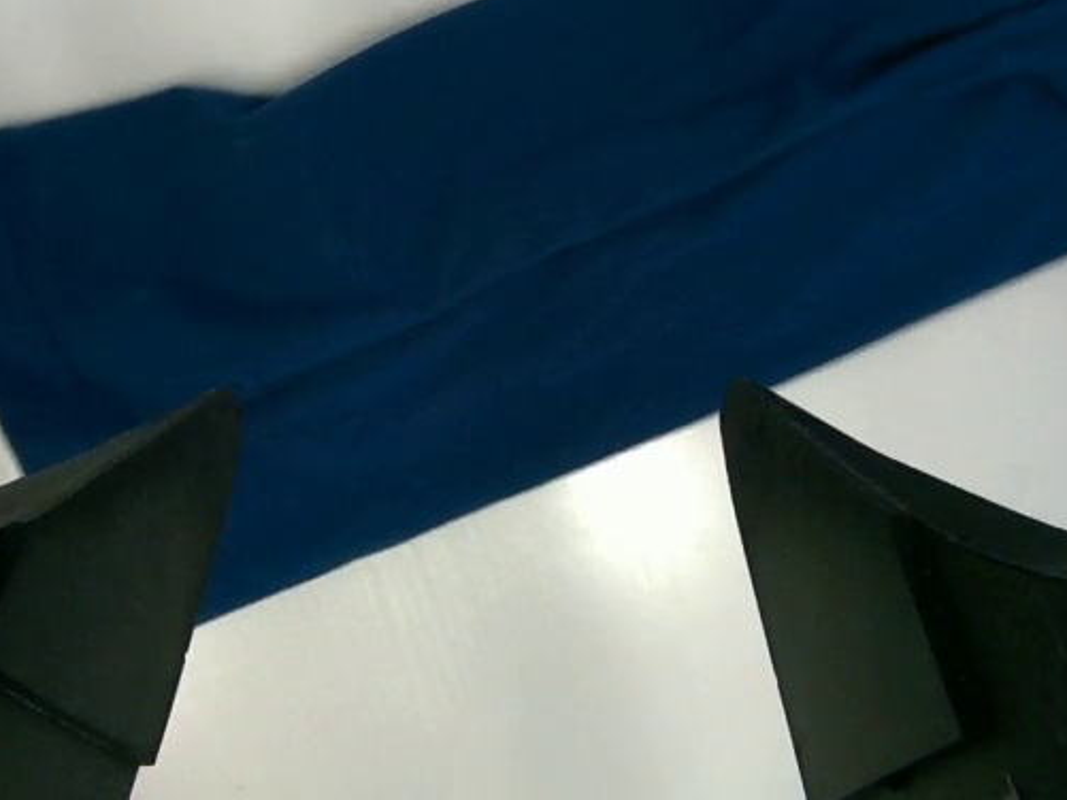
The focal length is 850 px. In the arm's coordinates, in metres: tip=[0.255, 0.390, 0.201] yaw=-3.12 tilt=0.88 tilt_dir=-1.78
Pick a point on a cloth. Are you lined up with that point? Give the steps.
Cloth: pixel (484, 258)
Spot straight below the gripper: (381, 339)
Gap right in the picture ~ 0.038 m
Gap up in the picture ~ 0.029 m
Picture right, in the arm's axes = (cos(yaw), sin(yaw)) = (cos(-3.12), sin(-3.12)) = (-1.000, -0.022)
Picture up, in the arm's axes = (-sin(yaw), cos(yaw)) = (0.022, -1.000)
Move = gap right * picture right + gap up * picture up = 0.038 * (-1.000, -0.022) + 0.029 * (0.022, -1.000) = (-0.037, -0.030) m
Target = tip + move = (0.255, 0.390) + (-0.037, -0.030) = (0.218, 0.360) m
Distance to move = sqrt((-0.037)**2 + (-0.030)**2) = 0.048 m
Lined up (within 0.02 m)? 0.048 >= 0.02, so no
